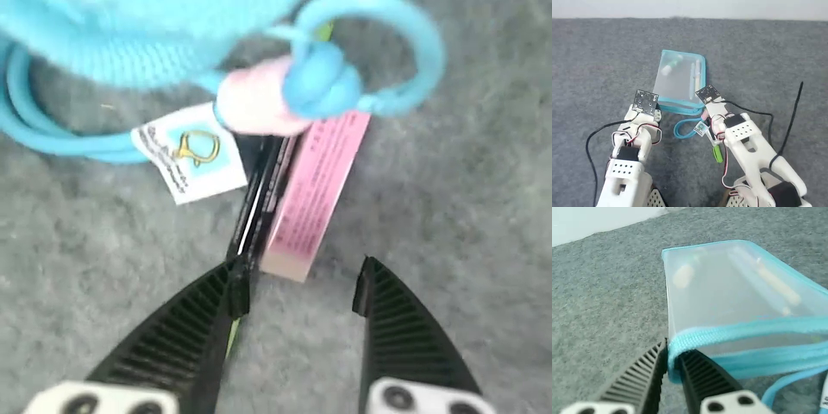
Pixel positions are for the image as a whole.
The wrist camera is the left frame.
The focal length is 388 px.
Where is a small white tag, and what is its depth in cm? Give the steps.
Pixel: (185, 156)
Endpoints: (173, 113), (206, 196)
Span in pixels = sqrt((206 - 173)^2 + (196 - 113)^2) = 89 px
Actual span ≈ 2.9 cm
Distance from the camera = focal length * actual span / span in pixels = 388 * 2.9 / 89 = 12.6 cm
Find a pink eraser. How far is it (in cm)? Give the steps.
Pixel: (315, 206)
Endpoints: (288, 182), (336, 201)
Span in pixels = sqrt((336 - 288)^2 + (201 - 182)^2) = 52 px
Actual span ≈ 1.6 cm
Distance from the camera = focal length * actual span / span in pixels = 388 * 1.6 / 52 = 11.9 cm
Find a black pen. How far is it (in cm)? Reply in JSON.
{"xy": [259, 206], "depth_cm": 12.7}
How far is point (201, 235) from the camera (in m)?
0.137
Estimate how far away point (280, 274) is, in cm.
12.6
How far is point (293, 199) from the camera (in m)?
0.120
